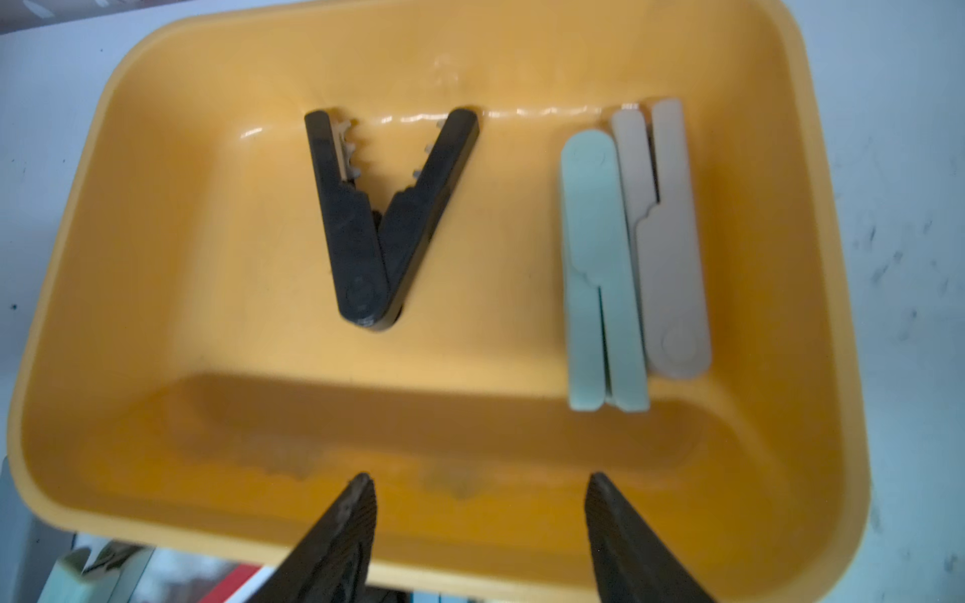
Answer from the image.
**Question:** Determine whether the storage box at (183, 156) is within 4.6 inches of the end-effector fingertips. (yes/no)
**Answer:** no

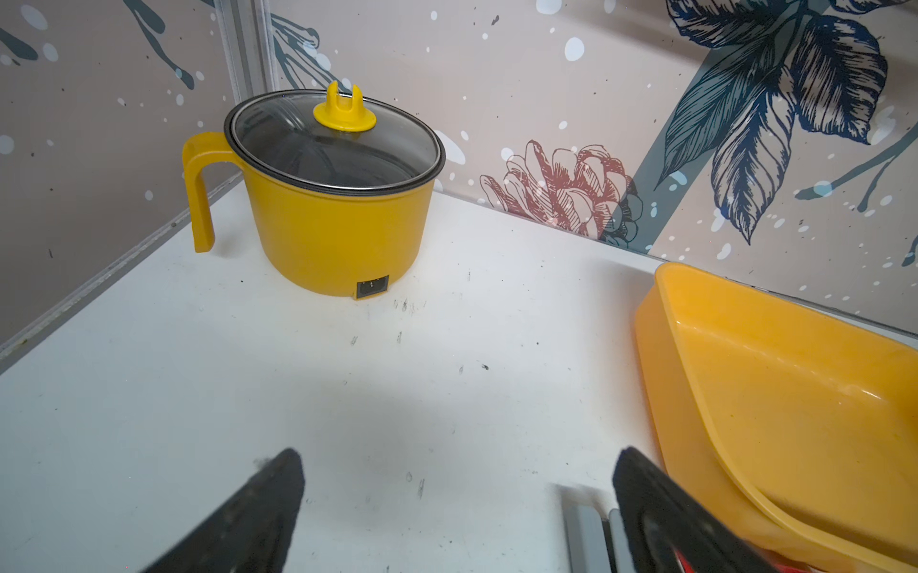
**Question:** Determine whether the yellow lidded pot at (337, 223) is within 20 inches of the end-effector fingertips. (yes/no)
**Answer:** yes

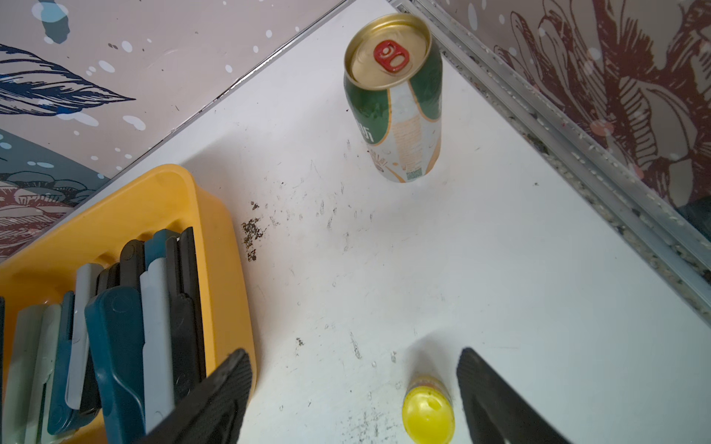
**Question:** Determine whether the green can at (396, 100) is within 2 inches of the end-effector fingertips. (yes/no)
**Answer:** no

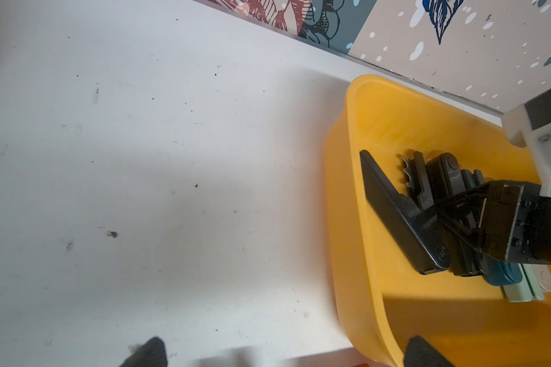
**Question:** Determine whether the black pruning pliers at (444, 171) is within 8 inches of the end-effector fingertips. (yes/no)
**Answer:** no

